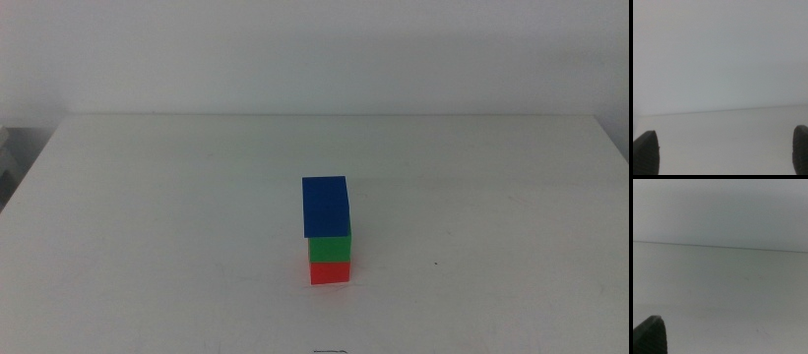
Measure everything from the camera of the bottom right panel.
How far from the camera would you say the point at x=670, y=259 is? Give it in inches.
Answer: 27.6
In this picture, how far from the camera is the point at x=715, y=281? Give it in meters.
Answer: 0.657
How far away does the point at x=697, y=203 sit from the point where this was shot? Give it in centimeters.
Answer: 64.3
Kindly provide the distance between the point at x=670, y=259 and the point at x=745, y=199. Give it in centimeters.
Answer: 22.8
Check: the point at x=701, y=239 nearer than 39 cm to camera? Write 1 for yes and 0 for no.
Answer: 0
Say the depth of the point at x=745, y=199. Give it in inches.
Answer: 24.2
